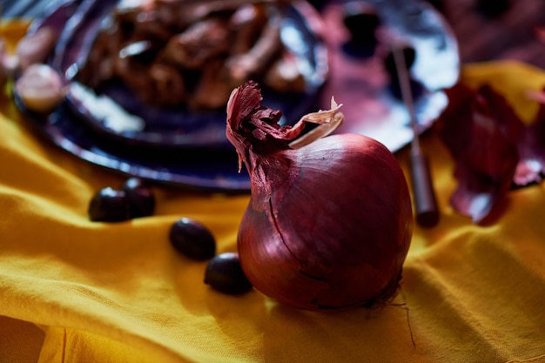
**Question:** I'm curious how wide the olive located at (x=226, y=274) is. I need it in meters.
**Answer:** About 0.019 m.

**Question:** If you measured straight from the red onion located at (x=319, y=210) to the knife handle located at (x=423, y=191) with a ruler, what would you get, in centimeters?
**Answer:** That's roughly 11.2 cm.

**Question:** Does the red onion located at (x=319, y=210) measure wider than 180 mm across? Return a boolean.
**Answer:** False

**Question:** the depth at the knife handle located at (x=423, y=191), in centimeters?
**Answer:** 47.3 cm or so.

